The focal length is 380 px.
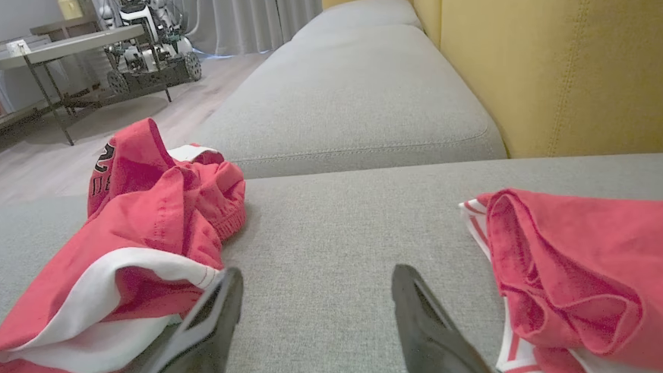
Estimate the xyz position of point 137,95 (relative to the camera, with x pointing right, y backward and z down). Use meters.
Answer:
(-1.310, -2.561, -0.611)

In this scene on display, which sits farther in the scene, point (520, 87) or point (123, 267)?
point (520, 87)

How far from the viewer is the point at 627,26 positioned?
17.38 inches

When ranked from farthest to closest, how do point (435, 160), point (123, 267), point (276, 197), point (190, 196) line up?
point (435, 160) → point (276, 197) → point (190, 196) → point (123, 267)

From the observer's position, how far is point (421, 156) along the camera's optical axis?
578 mm

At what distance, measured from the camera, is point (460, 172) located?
39.7 cm

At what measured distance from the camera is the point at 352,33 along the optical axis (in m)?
1.316

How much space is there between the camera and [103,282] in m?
0.180

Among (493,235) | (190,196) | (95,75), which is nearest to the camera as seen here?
(493,235)

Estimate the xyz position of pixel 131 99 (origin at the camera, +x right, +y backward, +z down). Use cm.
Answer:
(-142.7, -271.0, -62.2)

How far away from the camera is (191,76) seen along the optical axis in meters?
2.976

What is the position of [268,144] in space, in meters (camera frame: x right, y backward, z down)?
(-0.103, -0.619, -0.066)

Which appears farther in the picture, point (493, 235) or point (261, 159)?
point (261, 159)

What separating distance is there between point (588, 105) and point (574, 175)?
0.587 feet

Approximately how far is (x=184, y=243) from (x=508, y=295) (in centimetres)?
20.4

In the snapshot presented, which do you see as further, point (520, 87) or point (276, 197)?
point (520, 87)

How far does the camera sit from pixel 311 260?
0.274 meters

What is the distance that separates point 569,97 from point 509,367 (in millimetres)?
429

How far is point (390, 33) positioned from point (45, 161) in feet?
5.668

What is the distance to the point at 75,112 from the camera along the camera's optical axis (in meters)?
2.644

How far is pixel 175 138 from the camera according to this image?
72.49 inches

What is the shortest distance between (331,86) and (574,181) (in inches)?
20.33

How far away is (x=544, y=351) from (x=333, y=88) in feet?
2.114
